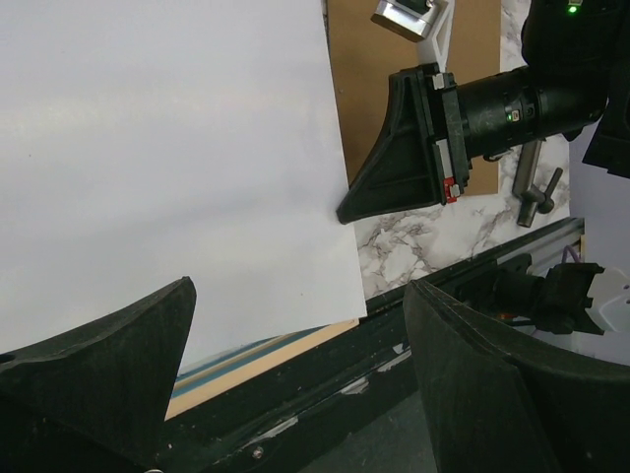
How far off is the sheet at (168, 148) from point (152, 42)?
Roughly 78 mm in a straight line.
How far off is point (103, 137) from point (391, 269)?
Roughly 321 mm in a straight line.
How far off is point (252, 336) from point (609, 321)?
Roughly 406 mm in a straight line.
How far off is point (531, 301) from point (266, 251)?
Roughly 387 mm in a straight line.
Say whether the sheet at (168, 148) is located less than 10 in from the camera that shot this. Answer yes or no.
no
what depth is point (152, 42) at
Around 287 mm.
